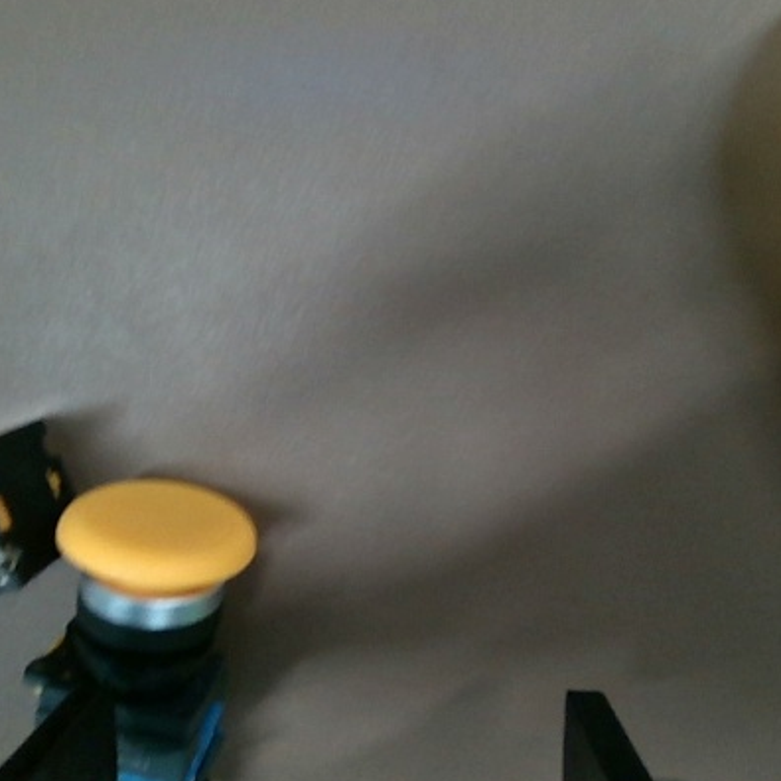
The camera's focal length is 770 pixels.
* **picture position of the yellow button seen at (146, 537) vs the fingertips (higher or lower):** higher
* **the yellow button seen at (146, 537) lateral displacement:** left: 0.04 m
